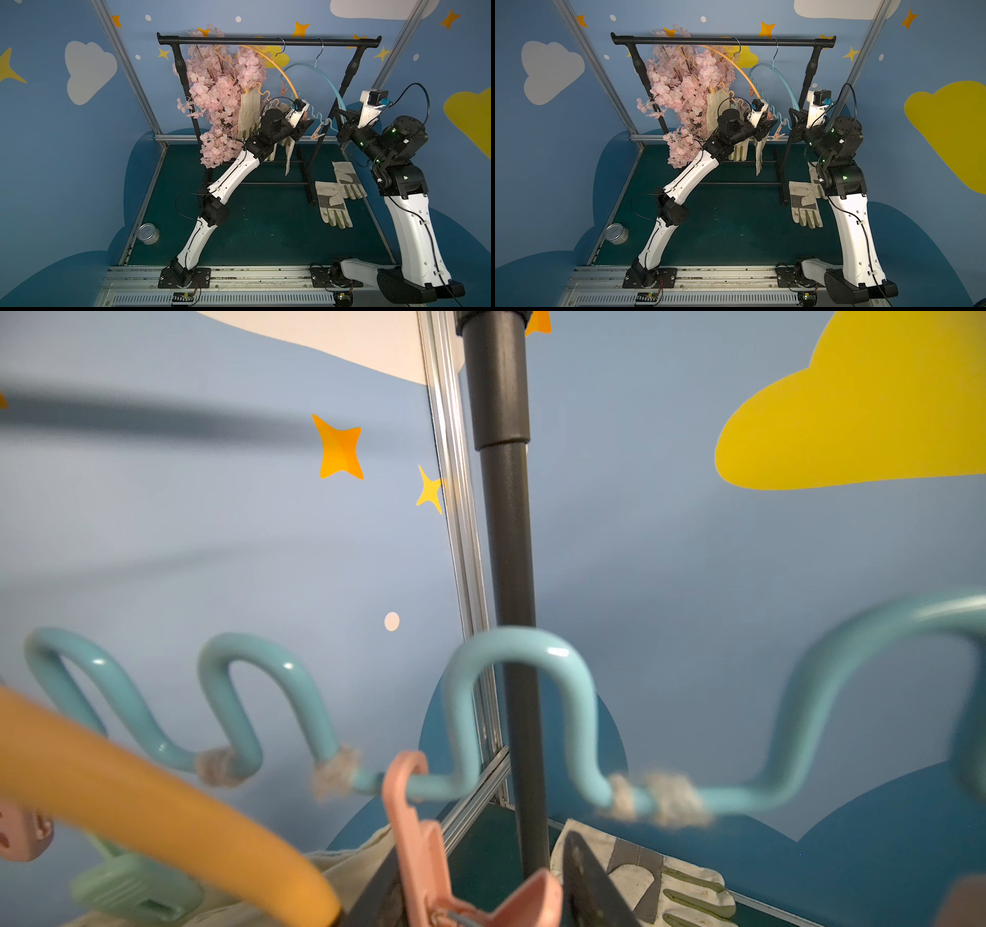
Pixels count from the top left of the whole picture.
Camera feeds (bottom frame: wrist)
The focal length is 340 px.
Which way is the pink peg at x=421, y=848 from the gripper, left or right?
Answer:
left
